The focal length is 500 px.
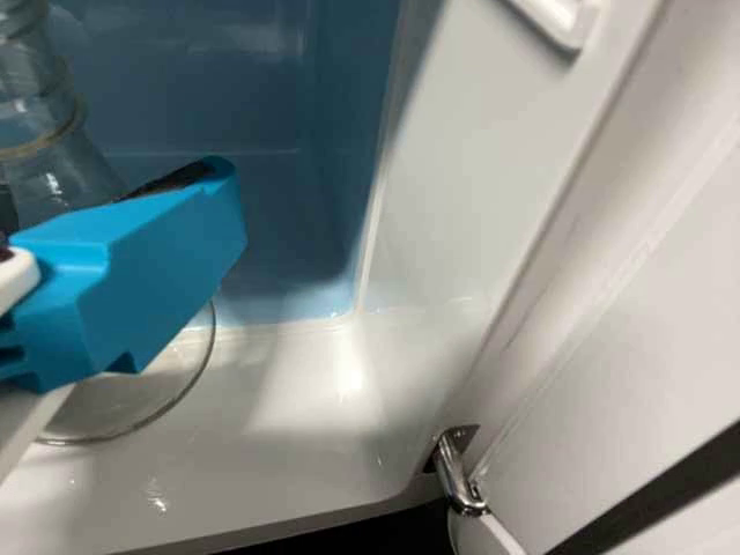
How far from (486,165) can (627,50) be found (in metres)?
0.042

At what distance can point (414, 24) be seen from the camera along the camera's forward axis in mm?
143

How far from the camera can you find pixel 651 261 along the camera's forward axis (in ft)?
0.286

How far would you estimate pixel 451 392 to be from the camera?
0.142m

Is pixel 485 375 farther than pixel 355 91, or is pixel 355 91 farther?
pixel 355 91

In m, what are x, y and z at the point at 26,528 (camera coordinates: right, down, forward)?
(-0.110, 0.081, 0.164)

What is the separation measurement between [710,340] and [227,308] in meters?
0.191

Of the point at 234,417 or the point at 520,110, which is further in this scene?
the point at 234,417

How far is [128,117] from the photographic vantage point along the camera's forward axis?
0.282 meters

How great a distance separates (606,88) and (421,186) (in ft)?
0.247

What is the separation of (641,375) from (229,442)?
0.147 meters

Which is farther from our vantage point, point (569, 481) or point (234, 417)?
point (234, 417)

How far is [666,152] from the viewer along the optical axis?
0.079 metres

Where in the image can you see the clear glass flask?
(41, 128)

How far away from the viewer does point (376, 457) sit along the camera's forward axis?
19.3cm

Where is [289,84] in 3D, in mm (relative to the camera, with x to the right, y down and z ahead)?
(-44, -111, 291)

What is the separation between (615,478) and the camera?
11.0 centimetres

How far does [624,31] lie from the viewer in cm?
7.1
